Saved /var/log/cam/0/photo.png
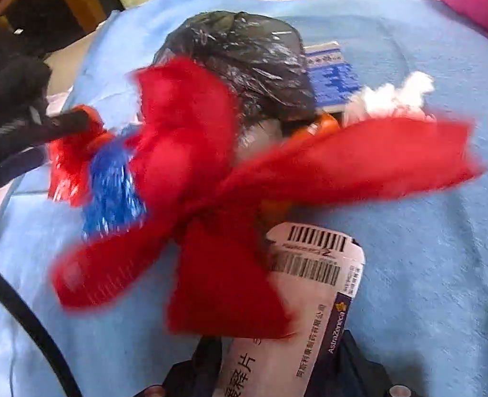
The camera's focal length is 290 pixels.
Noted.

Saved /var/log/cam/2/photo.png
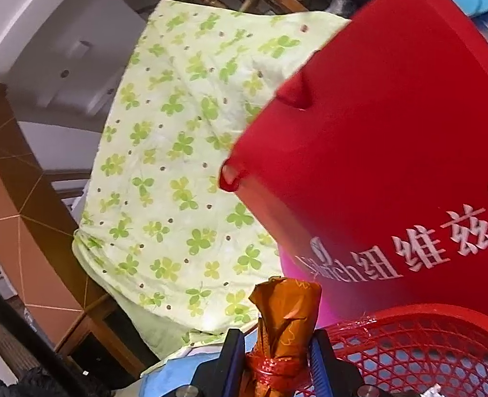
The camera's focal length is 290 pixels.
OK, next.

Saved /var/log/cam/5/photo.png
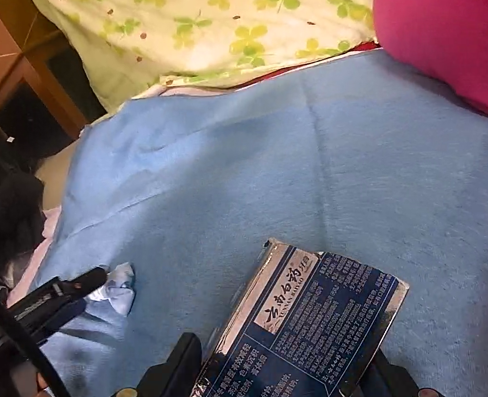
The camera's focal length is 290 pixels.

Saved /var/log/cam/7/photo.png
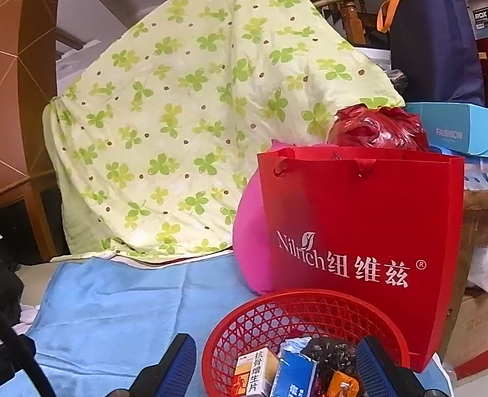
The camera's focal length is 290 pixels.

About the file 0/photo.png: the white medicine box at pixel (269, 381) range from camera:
81 mm
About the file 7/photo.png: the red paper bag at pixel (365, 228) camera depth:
350 mm
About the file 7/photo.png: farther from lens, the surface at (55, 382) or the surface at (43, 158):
the surface at (43, 158)
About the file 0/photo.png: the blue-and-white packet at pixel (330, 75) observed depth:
172 mm
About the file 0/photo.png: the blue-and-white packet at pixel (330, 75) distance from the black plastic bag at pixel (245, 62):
67 mm
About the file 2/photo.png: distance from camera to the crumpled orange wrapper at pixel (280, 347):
105 mm
